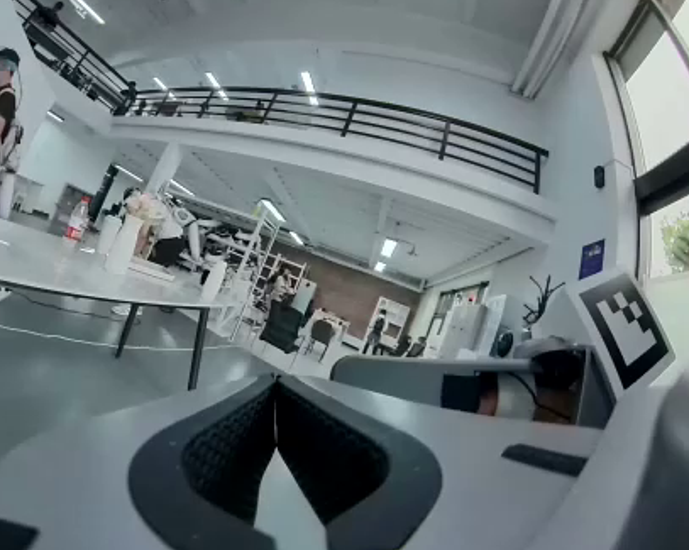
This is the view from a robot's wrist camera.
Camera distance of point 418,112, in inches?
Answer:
The depth is 124.4 inches.
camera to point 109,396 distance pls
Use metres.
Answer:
0.897 metres, roughly.
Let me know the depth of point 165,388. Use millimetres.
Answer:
Point 165,388 sits about 1302 millimetres away.
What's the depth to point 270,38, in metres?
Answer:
Its depth is about 3.624 metres.
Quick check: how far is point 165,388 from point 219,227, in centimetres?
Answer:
About 243.9 centimetres apart.
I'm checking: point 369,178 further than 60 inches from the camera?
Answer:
yes
